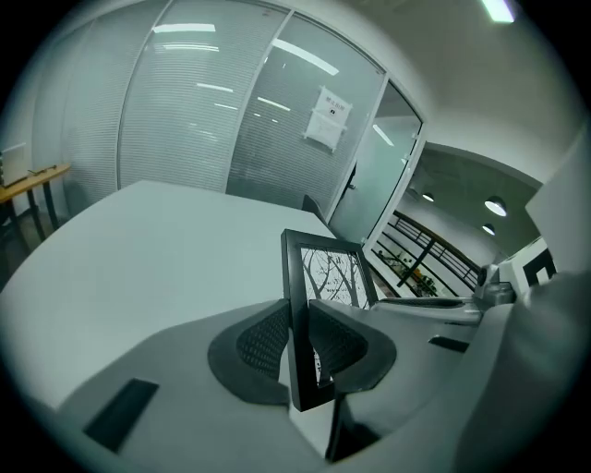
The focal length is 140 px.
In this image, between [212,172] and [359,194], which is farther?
[359,194]

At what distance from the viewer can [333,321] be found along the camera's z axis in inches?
2.91

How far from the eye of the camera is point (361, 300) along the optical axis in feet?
0.431

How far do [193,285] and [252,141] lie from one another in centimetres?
113.8

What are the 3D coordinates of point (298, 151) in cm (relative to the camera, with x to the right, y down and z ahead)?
(1.5, -72.9, 112.7)

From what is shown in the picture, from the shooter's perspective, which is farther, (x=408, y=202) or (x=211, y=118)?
(x=408, y=202)

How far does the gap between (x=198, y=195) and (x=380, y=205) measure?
2227 millimetres

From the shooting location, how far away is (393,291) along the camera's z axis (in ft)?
5.800

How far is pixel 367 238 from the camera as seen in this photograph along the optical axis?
2160mm

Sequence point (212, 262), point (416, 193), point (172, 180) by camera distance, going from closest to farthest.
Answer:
point (212, 262), point (172, 180), point (416, 193)

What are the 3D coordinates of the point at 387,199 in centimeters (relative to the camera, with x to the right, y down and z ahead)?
(134.5, -52.7, 183.5)

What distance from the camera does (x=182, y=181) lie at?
936mm

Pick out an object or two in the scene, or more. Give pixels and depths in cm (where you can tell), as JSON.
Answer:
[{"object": "paper notice", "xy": [330, 119], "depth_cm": 102.7}, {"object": "glass partition", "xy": [203, 111]}]

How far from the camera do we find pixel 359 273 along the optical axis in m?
0.145

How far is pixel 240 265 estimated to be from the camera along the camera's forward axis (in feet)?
1.033

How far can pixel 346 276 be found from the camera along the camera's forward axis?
0.138 metres

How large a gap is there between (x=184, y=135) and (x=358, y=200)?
2372 mm

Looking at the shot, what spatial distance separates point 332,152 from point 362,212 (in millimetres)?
1267
